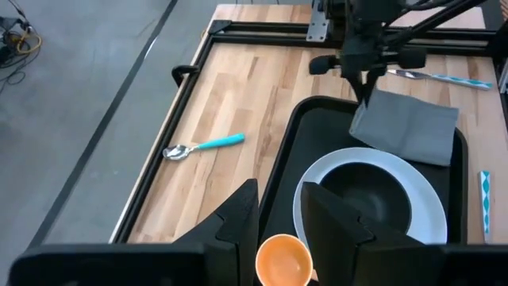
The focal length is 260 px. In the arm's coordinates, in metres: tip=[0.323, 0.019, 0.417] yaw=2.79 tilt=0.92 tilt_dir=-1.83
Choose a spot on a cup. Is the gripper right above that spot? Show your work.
Cup: at (284, 267)
Going straight down, the gripper lands at: (291, 277)
Error right in the image: about -0.011 m
Error up in the image: about 0.014 m
Image right, in the arm's axes = (cos(yaw), sin(yaw)) = (cos(2.79), sin(2.79)) = (-0.939, 0.344)
Image up, in the arm's axes = (-sin(yaw), cos(yaw)) = (-0.344, -0.939)
Move = error right * image right + error up * image up = -0.011 * (-0.939, 0.344) + 0.014 * (-0.344, -0.939) = (0.006, -0.017) m
Goal = tip + move = (0.323, 0.019) + (0.006, -0.017) = (0.329, 0.002) m
Distance to move = sqrt(0.006^2 + (-0.017)^2) = 0.018 m
Lined up (within 0.02 m)? 0.018 < 0.02, so yes
